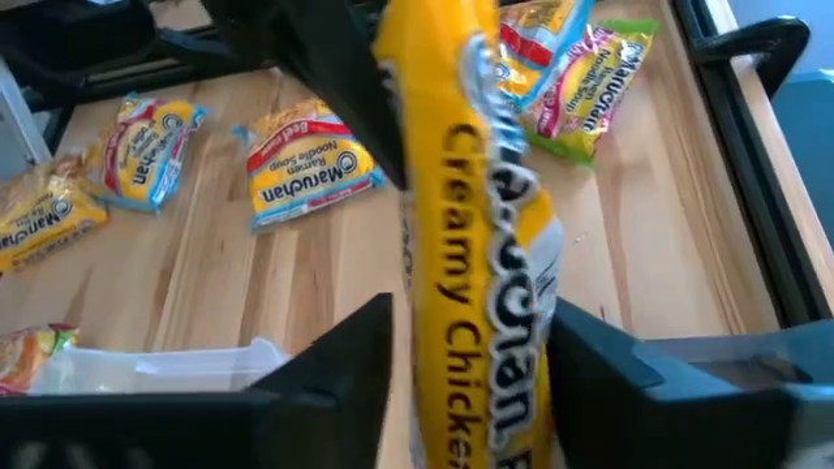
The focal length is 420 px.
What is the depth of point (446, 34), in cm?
6.9
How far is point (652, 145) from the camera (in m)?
0.345
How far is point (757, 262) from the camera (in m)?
0.291
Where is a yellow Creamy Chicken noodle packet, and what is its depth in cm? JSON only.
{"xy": [50, 213], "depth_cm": 43.8}
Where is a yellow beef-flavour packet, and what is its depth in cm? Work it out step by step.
Position in the image: (134, 156)
Opposite edges: (117, 205), (158, 99)
Span in pixels = √((158 − 117)² + (205 − 99)²) = 114 px
Real span ≈ 12.6 cm
Depth = focal length × real span / span in pixels = 420 × 12.6 / 114 = 46.4 cm
